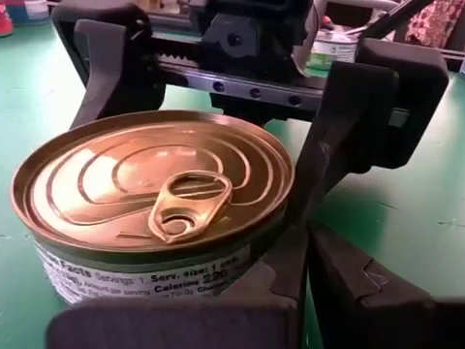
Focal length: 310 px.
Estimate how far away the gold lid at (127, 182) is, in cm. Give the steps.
Actual size ≈ 8.3 cm
Edge pixels: (13, 192), (292, 170)
Size in pixels = √((292 - 13)² + (192 - 170)²) = 280 px
Depth = focal length · actual size / size in pixels = 310 · 8.3 / 280 = 9.2 cm
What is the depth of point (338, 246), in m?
0.08
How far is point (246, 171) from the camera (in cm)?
10.8
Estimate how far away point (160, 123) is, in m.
0.13
